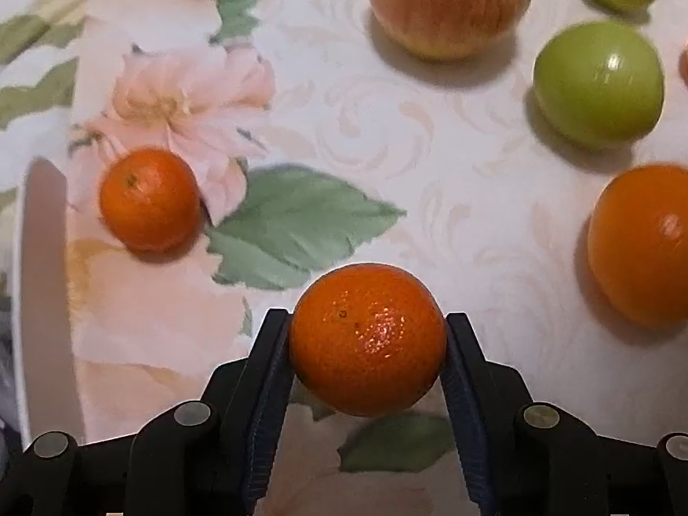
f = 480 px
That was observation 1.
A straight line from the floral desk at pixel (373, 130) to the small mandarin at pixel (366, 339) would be 0.109 m long.
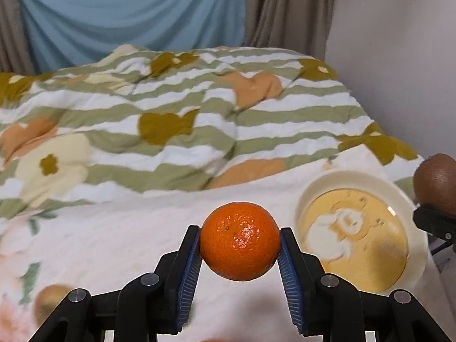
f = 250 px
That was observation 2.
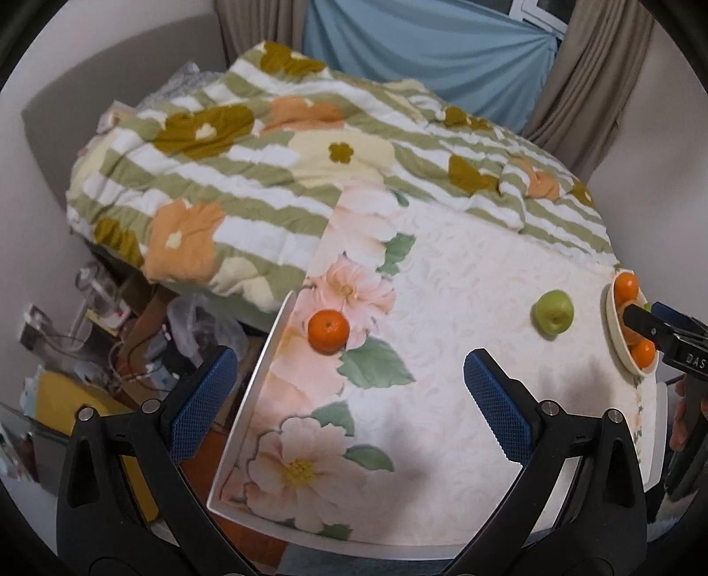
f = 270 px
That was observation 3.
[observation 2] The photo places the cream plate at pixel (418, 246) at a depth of 0.263 m.
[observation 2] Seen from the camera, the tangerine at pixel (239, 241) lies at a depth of 0.100 m.
